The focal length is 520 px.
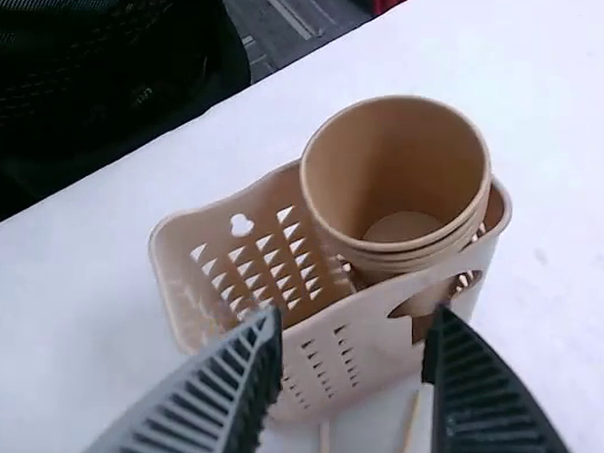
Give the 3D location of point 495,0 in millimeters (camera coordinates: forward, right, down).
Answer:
(479, 179, -209)

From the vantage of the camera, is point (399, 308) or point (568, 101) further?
point (568, 101)

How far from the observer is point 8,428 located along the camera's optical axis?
36.4 cm

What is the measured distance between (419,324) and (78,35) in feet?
1.990

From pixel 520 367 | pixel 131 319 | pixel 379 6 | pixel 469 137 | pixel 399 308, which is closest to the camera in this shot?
pixel 469 137

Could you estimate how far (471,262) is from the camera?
21.4 cm

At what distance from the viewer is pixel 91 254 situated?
41.8 cm

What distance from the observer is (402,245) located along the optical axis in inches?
7.41

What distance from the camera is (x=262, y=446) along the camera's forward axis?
334 mm

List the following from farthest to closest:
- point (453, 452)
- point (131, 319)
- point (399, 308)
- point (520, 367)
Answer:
point (131, 319), point (520, 367), point (399, 308), point (453, 452)

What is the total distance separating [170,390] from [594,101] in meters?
0.431

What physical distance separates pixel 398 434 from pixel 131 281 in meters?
0.224

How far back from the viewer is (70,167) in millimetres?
828

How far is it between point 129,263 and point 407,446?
243mm

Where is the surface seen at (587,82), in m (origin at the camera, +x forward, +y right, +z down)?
(0.425, 0.235, -0.119)

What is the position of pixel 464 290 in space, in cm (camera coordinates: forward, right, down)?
(24.5, 7.7, 3.0)

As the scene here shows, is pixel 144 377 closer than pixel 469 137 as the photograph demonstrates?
No

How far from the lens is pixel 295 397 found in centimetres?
28.1

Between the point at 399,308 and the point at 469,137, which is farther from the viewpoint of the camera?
the point at 399,308

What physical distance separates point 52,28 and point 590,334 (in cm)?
66.0

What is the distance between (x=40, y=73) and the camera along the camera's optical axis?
0.682 m

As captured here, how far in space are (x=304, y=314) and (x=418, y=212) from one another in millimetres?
114

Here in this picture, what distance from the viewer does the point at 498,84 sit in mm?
437
